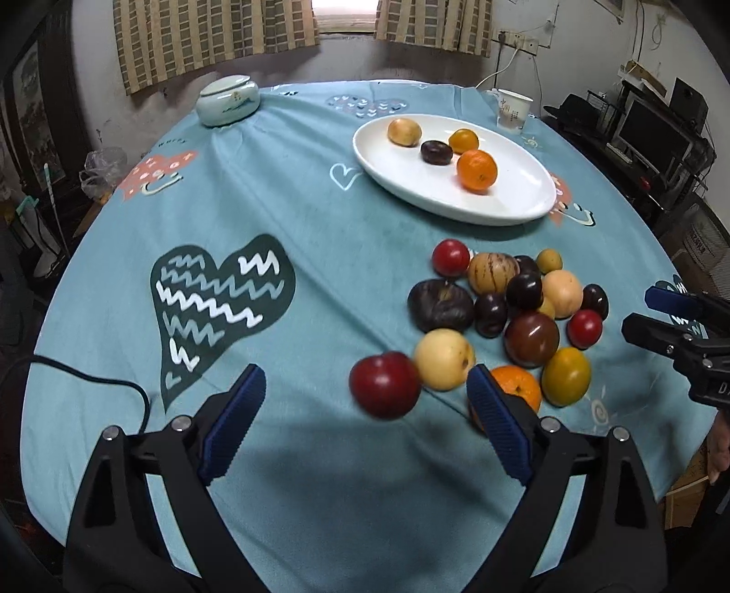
Suppose something hits the lidded ceramic jar on the side opposite the paper cup. Does the lidded ceramic jar move right or left in the image?
right
If the image were spun half a turn in its own plane, would the dark red fruit seen at 385,386 lie to the left or right of the lidded ceramic jar?
left
If the aim is to nudge the dark red fruit seen at 385,386 so it ends up further from the paper cup, should the gripper contact the dark red fruit seen at 385,386 on its left or right side from the camera's perspective?
right
For a person standing where the camera is and facing the same way, which hand, left or right, is farther from the white oval plate seen at 515,200?
left
